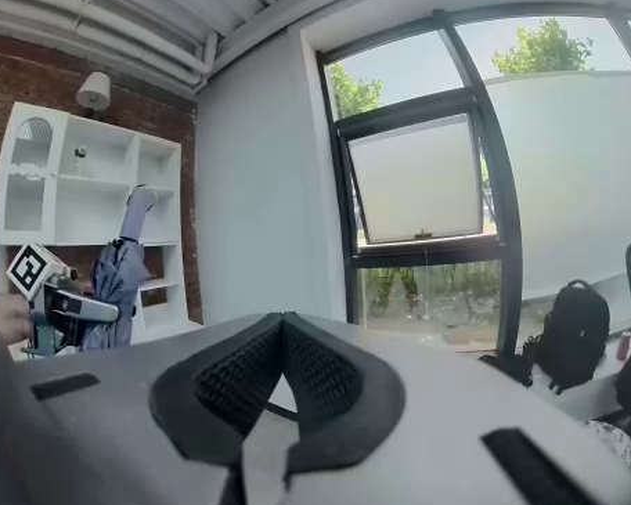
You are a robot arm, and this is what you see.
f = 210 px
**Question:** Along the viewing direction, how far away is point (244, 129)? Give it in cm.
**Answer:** ~121.1 cm.

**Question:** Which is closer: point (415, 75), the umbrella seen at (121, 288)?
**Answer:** The umbrella seen at (121, 288).

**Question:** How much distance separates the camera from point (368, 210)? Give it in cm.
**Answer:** ~137.1 cm.

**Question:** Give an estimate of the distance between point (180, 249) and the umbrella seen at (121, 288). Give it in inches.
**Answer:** ~43.0 in.

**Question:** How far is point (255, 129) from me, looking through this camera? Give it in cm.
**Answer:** ~117.1 cm.

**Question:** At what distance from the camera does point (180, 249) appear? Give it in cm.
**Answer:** ~114.2 cm.

